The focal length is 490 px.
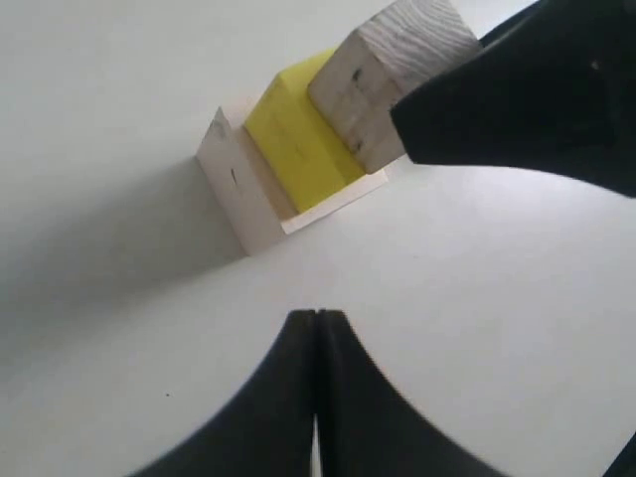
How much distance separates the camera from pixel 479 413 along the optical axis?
37.9cm

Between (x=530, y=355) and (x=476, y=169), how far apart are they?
0.537ft

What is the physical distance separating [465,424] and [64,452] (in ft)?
0.89

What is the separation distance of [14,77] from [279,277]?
0.21m

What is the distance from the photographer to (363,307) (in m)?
0.36

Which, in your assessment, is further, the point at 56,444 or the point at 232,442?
the point at 56,444

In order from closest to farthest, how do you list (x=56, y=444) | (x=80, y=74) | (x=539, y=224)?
(x=56, y=444) → (x=80, y=74) → (x=539, y=224)

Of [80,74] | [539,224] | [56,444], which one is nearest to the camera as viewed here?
[56,444]

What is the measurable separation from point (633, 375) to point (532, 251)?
0.15m

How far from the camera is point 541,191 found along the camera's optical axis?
46.1cm

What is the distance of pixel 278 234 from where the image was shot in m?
0.28

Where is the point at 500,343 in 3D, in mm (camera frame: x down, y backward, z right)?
(104, -402, 150)

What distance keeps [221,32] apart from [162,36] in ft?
0.14

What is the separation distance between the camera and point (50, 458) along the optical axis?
26.7 cm

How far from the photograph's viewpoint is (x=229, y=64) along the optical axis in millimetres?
366

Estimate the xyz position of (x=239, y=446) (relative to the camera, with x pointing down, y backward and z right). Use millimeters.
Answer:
(30, -64, -10)

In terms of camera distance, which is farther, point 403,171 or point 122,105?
point 403,171

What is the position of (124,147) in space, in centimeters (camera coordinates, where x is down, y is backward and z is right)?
(-4.5, -32.1, -12.5)

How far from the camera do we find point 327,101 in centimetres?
20.5

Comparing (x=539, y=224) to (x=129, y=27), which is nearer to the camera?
(x=129, y=27)

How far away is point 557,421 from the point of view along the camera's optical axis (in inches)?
16.01

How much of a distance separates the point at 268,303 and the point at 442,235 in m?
0.16

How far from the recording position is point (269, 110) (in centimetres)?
24.0
